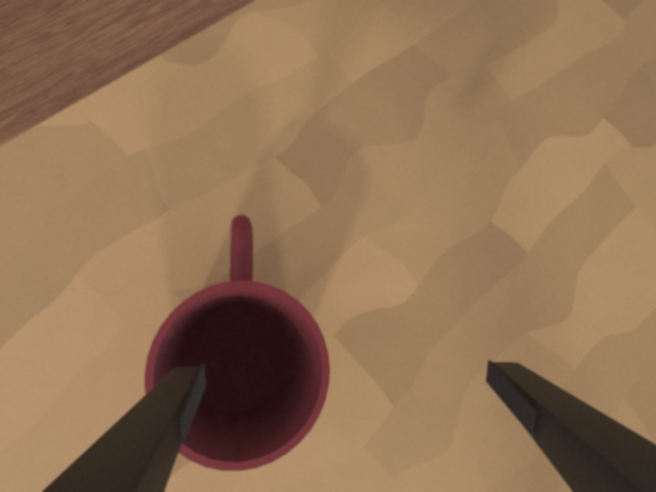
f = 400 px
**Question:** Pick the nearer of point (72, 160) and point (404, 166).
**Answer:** Point (72, 160)

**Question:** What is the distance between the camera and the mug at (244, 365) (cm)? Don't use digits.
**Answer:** Twenty-three centimetres

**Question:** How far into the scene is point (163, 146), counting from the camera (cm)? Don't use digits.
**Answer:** Twenty-five centimetres

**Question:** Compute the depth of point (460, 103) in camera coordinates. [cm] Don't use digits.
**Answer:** Thirty-one centimetres

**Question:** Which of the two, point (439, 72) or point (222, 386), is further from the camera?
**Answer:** Point (439, 72)

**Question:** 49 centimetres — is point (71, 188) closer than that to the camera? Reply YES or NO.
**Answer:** YES

